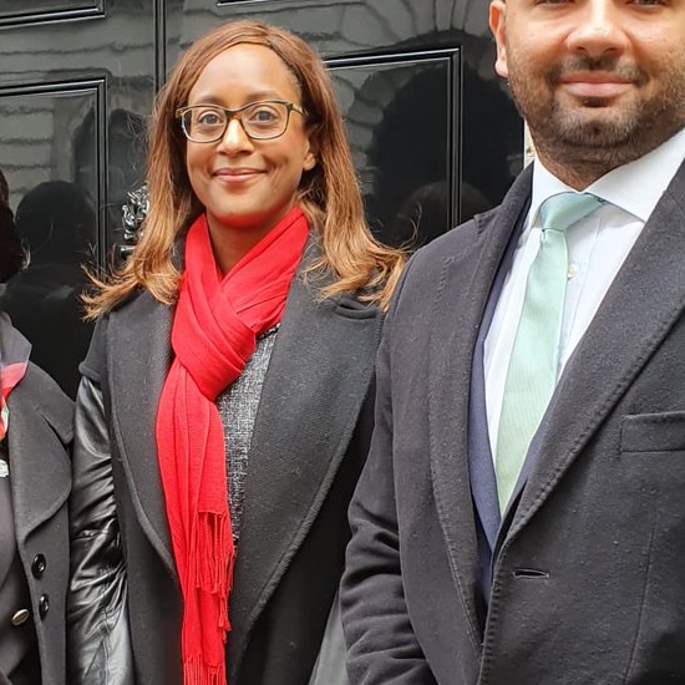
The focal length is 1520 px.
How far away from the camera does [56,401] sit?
2587 millimetres

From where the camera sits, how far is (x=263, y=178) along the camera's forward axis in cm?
250

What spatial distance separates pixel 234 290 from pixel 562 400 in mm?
862

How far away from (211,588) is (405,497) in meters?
0.51

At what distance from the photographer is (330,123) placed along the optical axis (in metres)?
2.60

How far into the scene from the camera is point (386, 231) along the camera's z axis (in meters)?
3.55

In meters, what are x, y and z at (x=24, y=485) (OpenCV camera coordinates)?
(-0.51, 0.22, 2.38)

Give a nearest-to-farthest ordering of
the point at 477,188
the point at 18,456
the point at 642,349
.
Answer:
1. the point at 642,349
2. the point at 18,456
3. the point at 477,188

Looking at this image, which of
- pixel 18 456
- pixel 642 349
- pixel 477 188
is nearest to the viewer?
pixel 642 349

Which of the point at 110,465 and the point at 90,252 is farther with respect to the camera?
the point at 90,252

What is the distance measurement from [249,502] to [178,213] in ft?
1.84

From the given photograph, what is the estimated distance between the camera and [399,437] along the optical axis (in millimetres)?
2017

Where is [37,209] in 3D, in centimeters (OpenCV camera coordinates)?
(-78, -34, 388)

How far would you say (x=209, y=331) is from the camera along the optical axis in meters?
2.44

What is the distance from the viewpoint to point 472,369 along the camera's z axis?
75.6 inches

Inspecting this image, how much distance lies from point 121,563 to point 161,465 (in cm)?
22

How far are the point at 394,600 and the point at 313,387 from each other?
0.47 m

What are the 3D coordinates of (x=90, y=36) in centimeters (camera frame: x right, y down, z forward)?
(-63, -76, 386)

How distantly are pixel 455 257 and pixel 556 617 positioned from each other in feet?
1.85

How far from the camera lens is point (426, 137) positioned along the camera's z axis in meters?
3.55

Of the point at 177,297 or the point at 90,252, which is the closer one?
the point at 177,297

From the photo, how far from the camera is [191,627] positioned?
2.38 m

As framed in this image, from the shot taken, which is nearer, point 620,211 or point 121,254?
point 620,211
